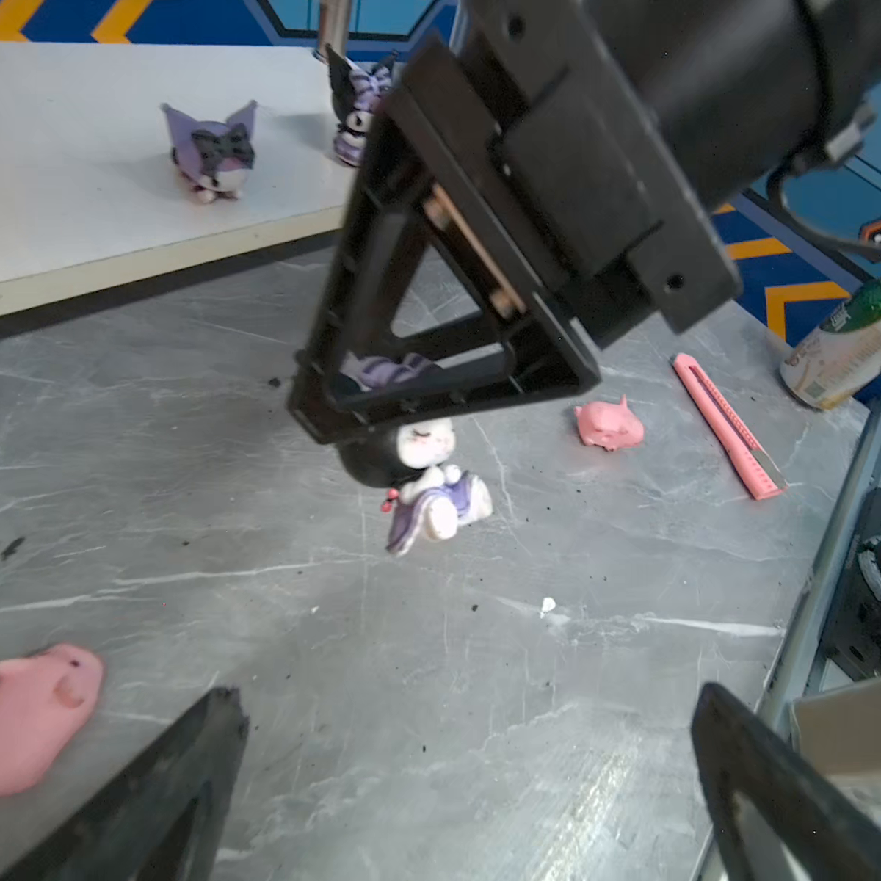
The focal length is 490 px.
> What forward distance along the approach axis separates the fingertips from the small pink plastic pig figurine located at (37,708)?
Roughly 5 cm.
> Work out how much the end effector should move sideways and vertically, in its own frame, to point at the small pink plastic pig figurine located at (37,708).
You'd move 15 cm left and 7 cm down.
